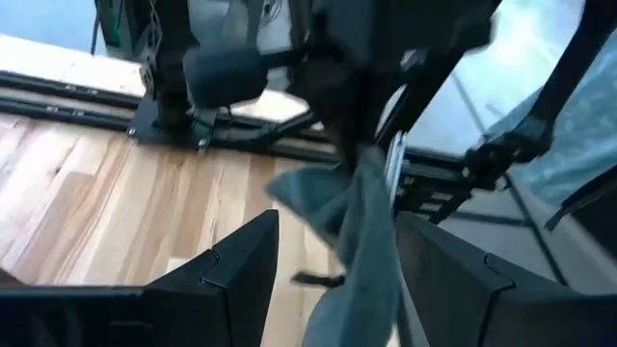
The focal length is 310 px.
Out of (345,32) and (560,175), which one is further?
(560,175)

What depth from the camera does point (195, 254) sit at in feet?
1.39

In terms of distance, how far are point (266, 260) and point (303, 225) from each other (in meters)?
0.42

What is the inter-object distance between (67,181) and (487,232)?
1952mm

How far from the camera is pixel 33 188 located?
1.377ft

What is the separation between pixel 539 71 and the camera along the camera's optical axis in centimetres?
309.0

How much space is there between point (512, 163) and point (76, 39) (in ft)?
7.88

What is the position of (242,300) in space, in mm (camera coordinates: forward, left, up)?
(66, 14, -26)

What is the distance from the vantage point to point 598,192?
1.92 m

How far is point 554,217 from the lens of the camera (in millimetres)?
2062

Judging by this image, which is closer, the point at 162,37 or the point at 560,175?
the point at 162,37

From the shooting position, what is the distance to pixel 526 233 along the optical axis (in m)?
1.89

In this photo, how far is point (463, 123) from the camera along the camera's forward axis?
2577 mm

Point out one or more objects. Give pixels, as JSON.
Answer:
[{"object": "hanging hat cloth", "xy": [362, 240]}]

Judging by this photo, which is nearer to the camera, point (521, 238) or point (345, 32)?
point (345, 32)

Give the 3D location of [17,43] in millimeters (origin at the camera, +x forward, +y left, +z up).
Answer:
(565, 534, 242)

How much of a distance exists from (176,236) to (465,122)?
2.66m

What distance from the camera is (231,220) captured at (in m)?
0.47
